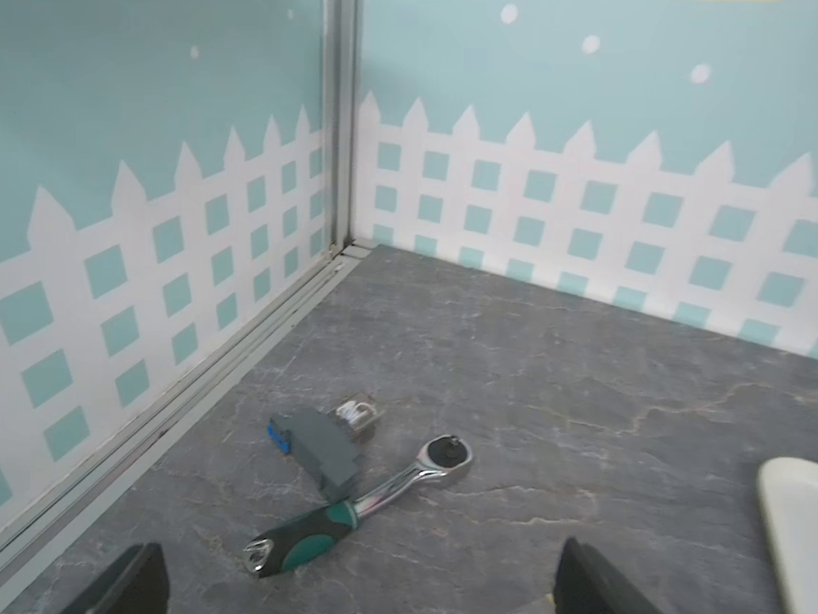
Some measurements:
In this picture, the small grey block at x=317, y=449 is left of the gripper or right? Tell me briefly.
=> Pretty sure it's left.
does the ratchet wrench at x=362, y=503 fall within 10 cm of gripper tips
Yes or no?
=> No.
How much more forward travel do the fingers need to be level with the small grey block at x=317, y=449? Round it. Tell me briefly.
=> Roughly 16 cm ahead of the tips.
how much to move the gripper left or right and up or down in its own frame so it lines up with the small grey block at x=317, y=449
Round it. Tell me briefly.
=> The gripper should go 2 cm left and 12 cm down.
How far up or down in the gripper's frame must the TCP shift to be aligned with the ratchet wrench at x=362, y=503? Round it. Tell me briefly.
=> You'd move 14 cm down.
